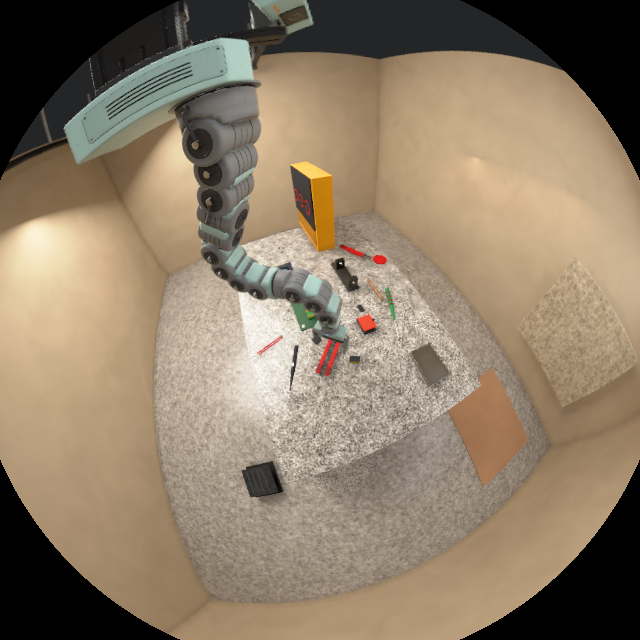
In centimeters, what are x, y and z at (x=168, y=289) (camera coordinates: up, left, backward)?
(44.6, 221.7, -250.6)

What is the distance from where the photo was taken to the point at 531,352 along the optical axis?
125.2 cm

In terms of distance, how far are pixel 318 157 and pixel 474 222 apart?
2066 millimetres

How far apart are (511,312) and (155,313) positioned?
402.7cm

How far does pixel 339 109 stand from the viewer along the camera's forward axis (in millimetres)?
1691

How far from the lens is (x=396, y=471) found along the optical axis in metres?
1.21

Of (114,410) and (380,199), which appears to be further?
(380,199)

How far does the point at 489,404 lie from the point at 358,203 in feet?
10.64

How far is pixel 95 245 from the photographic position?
1108 millimetres

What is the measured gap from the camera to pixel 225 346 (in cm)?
191.8

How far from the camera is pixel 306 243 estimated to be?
61.17 inches

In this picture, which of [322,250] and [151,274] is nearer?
[322,250]

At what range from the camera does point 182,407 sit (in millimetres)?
1567

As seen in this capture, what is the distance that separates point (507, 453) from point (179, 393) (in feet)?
10.26

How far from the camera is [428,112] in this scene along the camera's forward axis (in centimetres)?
121.2

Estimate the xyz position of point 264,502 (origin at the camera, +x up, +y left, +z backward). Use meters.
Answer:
(-1.370, 0.417, -1.122)

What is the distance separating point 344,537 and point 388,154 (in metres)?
4.14

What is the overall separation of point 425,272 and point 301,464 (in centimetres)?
238.7

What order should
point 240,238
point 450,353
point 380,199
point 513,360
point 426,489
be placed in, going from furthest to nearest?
point 380,199 > point 513,360 > point 426,489 > point 450,353 > point 240,238

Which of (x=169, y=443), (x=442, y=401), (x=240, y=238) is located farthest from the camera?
(x=169, y=443)

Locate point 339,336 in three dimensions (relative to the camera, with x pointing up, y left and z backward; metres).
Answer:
(-0.057, -0.067, -0.723)

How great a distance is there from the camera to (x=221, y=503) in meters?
1.09
